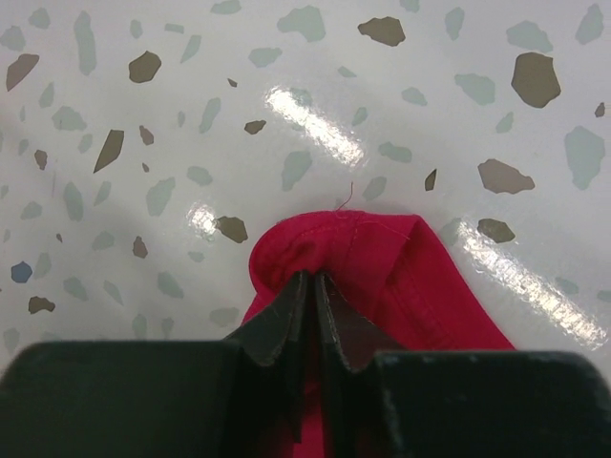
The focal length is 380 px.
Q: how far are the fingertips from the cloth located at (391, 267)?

3.3 centimeters.

